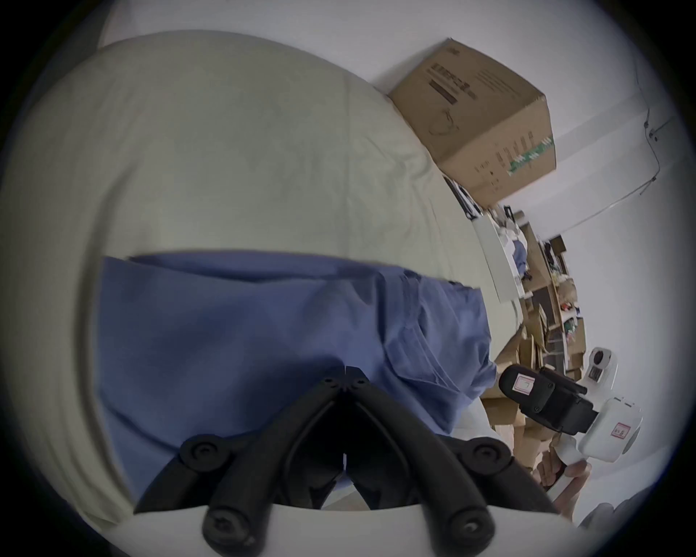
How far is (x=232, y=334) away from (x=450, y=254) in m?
0.360

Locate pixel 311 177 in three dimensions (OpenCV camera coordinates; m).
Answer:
(-0.039, -0.109, 0.202)

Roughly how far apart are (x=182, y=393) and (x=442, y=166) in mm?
810

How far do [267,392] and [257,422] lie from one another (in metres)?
0.022

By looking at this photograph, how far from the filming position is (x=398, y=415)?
0.064 m

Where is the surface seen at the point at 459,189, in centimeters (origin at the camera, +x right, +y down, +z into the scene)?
(39.2, -31.7, 61.5)

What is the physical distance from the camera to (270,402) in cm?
10.7

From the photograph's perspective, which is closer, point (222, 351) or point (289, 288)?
point (222, 351)

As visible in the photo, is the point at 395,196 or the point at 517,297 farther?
the point at 517,297

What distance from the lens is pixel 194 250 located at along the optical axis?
11.2cm

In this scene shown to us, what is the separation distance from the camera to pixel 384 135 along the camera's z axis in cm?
39.0

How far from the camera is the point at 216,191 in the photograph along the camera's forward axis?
0.134 m

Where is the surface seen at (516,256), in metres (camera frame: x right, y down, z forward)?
(0.820, -0.114, 0.786)

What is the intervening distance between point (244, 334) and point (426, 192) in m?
0.424

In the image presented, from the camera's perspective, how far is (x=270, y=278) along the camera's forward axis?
0.133 metres

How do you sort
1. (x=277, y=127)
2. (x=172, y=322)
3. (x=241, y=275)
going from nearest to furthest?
(x=172, y=322)
(x=241, y=275)
(x=277, y=127)

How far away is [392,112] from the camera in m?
0.579

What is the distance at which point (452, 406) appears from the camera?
154 mm

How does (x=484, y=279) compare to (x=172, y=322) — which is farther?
(x=484, y=279)

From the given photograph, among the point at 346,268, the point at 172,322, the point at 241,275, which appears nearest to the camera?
the point at 172,322

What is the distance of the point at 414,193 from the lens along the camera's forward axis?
0.347 metres

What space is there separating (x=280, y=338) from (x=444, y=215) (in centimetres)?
42.8

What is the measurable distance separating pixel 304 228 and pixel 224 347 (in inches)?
4.53
